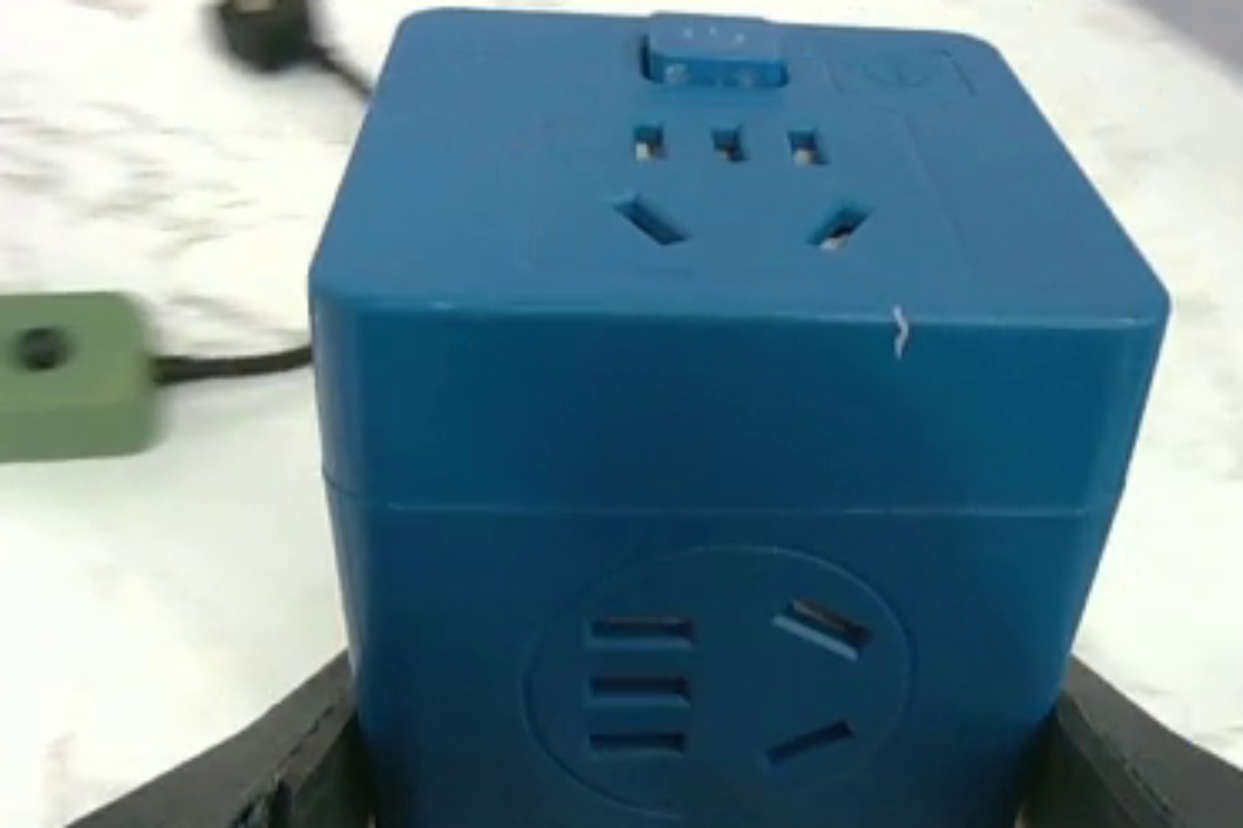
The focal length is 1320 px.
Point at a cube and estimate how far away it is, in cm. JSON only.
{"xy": [738, 440], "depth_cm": 9.1}
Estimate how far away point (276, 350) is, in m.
0.46
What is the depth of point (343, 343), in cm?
8.5
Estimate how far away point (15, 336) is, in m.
0.41
